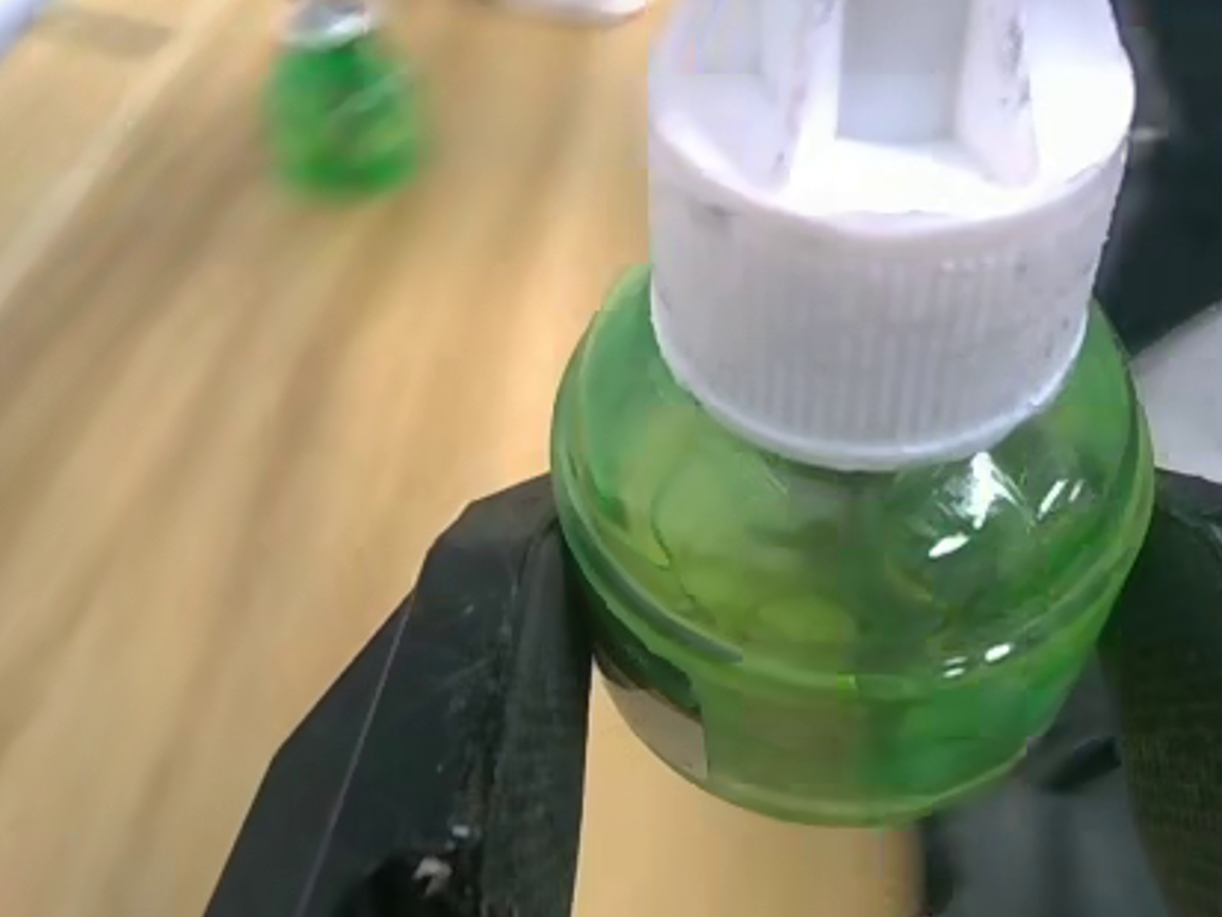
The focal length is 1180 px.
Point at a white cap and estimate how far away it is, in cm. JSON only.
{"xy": [892, 78], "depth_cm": 5.7}
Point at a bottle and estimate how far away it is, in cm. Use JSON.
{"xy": [850, 448], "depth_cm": 6.4}
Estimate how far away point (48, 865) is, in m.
0.203
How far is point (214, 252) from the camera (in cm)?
31.2
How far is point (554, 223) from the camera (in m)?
0.339
